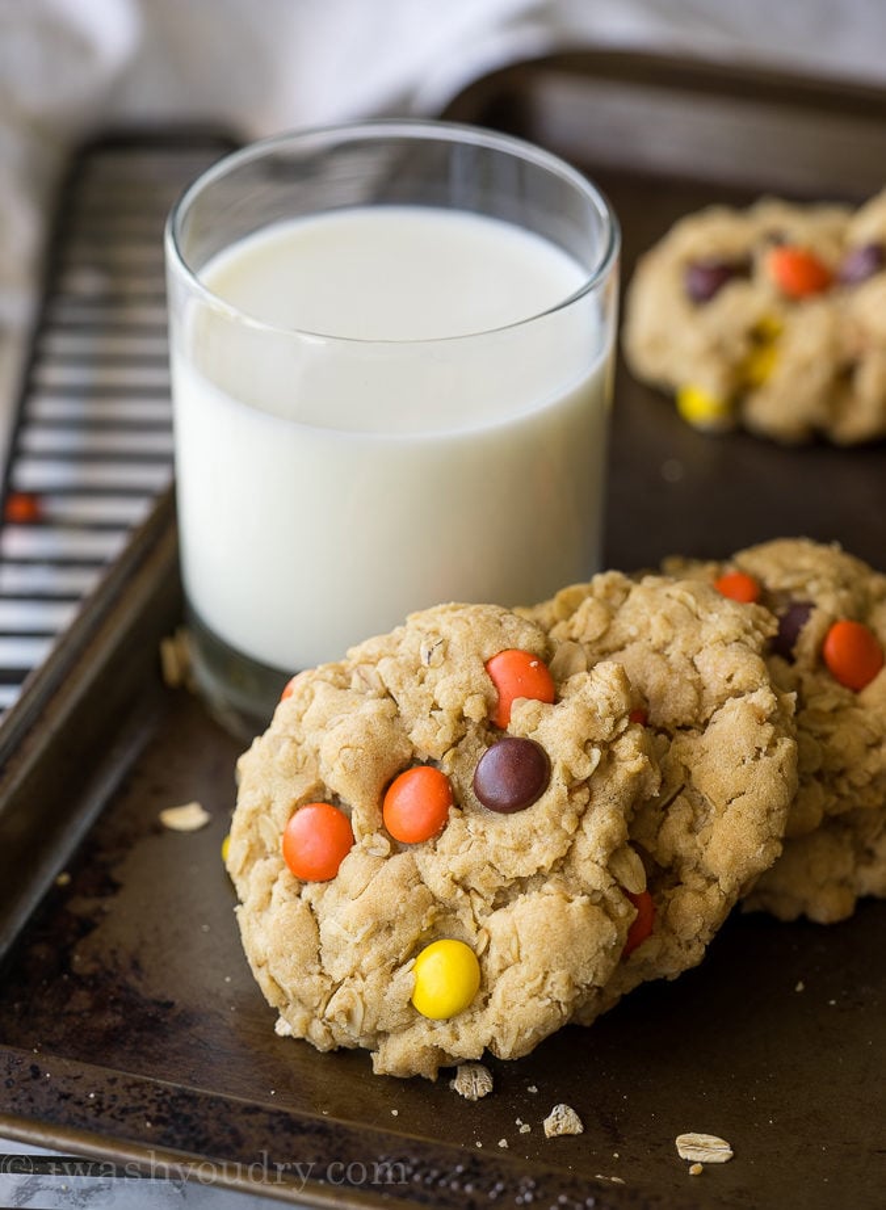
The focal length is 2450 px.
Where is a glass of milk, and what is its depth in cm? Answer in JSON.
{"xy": [382, 389], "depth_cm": 40.8}
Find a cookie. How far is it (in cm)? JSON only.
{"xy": [452, 861], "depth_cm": 37.5}
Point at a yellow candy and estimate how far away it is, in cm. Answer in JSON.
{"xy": [445, 979], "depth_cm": 37.1}
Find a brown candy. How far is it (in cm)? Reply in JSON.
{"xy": [512, 774], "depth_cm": 37.4}
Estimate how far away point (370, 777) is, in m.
0.381
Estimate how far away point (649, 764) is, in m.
0.378
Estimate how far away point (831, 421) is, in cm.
53.2
